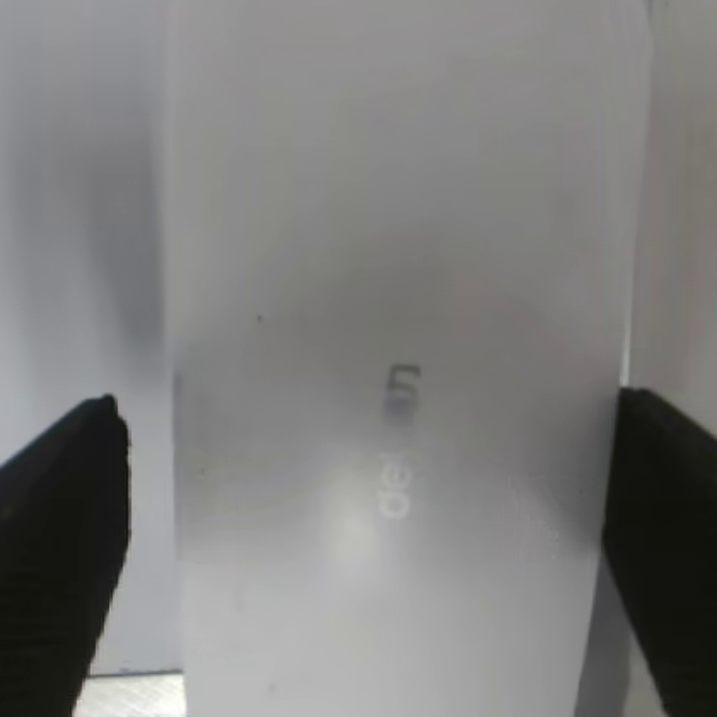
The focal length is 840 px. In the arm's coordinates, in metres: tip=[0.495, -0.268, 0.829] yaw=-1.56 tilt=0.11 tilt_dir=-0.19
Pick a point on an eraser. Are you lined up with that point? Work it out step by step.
Eraser: at (403, 326)
Going straight down, the gripper lands at: (364, 451)
Offset right in the image: about 0.005 m
Offset up in the image: about 0.020 m
Image right, in the arm's axes = (cos(yaw), sin(yaw)) = (cos(-1.56), sin(-1.56)) = (0.011, -1.000)
Image up, in the arm's axes = (-sin(yaw), cos(yaw)) = (1.000, 0.011)
Move = offset right * image right + offset up * image up = 0.005 * (0.011, -1.000) + 0.020 * (1.000, 0.011) = (0.020, -0.005) m
New position = tip + move = (0.495, -0.268) + (0.020, -0.005) = (0.515, -0.273) m
Distance to move = sqrt(0.020^2 + (-0.005)^2) = 0.021 m
Lined up (within 0.02 m)? 0.021 >= 0.02, so no
